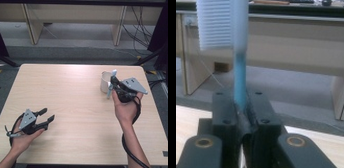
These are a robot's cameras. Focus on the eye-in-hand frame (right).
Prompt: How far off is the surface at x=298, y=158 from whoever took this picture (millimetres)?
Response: Approx. 67 millimetres.

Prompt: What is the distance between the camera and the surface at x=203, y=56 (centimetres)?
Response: Approx. 166.6 centimetres.

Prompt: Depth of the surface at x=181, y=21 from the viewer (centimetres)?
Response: Approx. 155.2 centimetres.

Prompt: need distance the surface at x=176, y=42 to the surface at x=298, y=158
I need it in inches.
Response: Approx. 67.5 inches.

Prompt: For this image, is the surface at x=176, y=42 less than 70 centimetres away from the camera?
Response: No.

